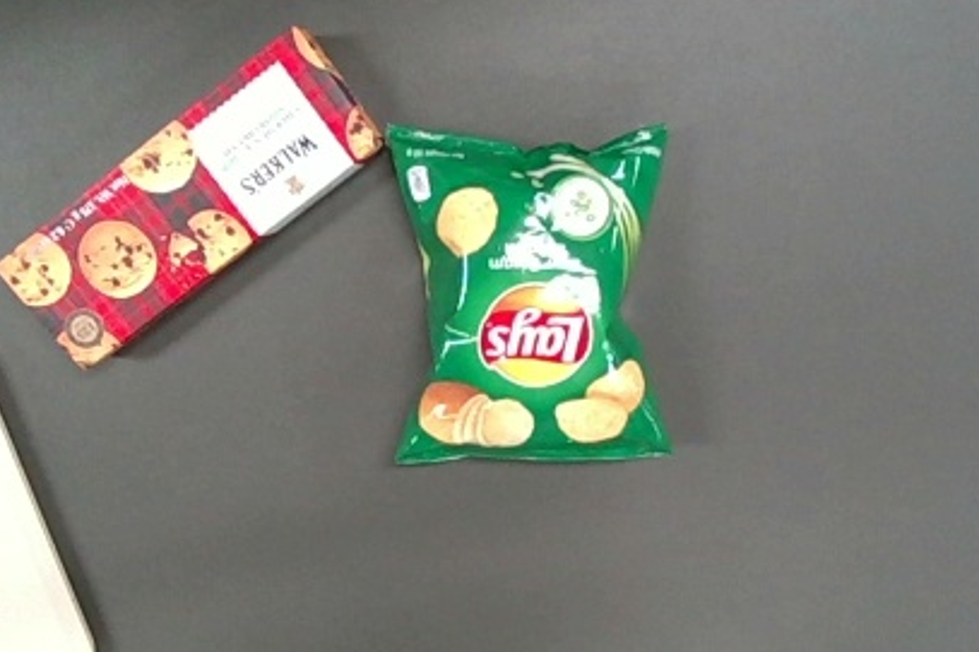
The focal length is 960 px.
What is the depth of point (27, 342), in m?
0.575
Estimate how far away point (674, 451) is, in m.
0.578
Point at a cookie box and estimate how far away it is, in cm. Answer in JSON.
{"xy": [280, 135], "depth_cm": 50.2}
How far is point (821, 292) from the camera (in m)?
0.554
